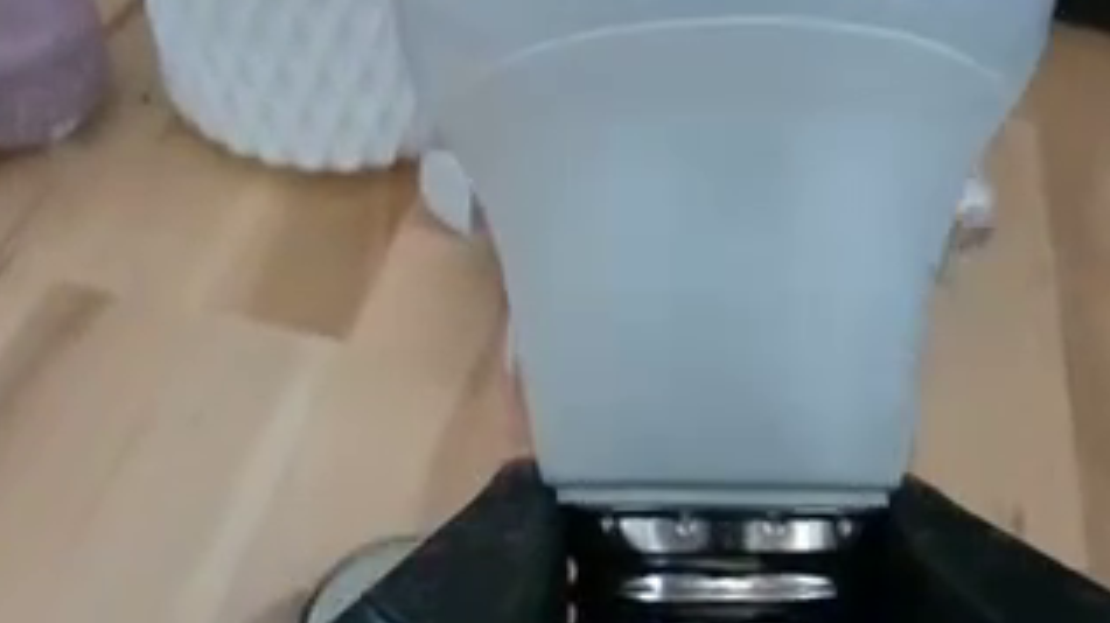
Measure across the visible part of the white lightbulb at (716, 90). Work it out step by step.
Actual size: about 4.9 cm
Opposite edges: (418, 90), (1020, 90)
Size in the image = 1020 - 418 = 602 px
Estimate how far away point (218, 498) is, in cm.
28.9
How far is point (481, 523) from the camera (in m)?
0.09
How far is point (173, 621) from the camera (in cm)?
26.6
